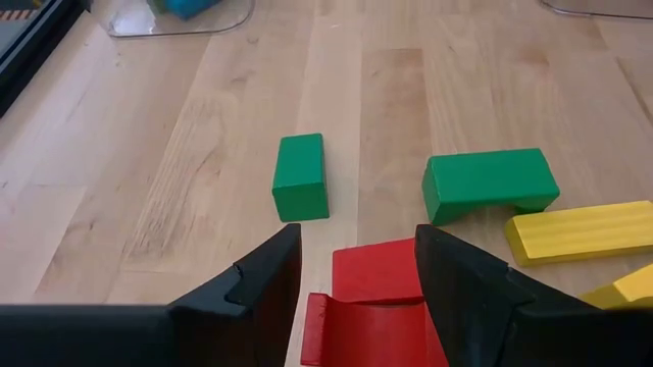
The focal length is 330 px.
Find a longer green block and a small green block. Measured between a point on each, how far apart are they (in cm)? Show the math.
Longer green block: pixel (490, 184), depth ≈ 16.9 cm
Small green block: pixel (301, 176), depth ≈ 18.9 cm
Offset across the image ≈ 9.9 cm
Depth offset = 18.9 − 16.9 = 2.0 cm
Straight-line distance = √(offset across the image² + depth offset²) = √(9.9² + 2.0²) = 10.1 cm
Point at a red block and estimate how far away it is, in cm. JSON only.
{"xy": [377, 305], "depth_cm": 16.3}
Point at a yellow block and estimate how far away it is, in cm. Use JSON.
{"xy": [582, 229], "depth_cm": 16.7}
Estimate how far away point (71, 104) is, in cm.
27.3
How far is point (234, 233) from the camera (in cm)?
19.9
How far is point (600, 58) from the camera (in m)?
0.24
